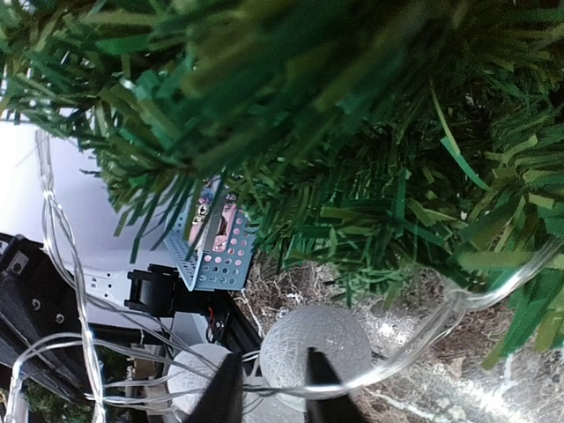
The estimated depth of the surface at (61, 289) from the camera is 16.7 centimeters.
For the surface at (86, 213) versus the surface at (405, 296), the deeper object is the surface at (86, 213).
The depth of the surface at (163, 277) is 46.4 centimeters.
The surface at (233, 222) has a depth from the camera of 40.6 centimeters.
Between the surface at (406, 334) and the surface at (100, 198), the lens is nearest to the surface at (406, 334).
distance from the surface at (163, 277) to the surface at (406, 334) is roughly 38.4 centimeters
